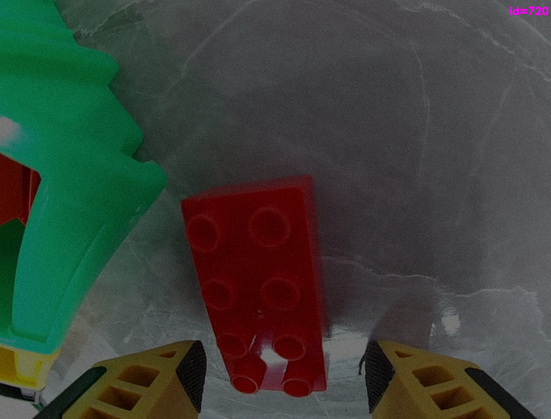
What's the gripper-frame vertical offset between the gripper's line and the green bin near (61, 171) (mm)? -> up 71 mm
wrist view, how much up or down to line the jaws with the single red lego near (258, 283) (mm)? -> up 35 mm
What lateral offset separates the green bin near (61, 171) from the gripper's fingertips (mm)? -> left 46 mm
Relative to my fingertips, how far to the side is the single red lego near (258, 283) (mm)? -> left 9 mm
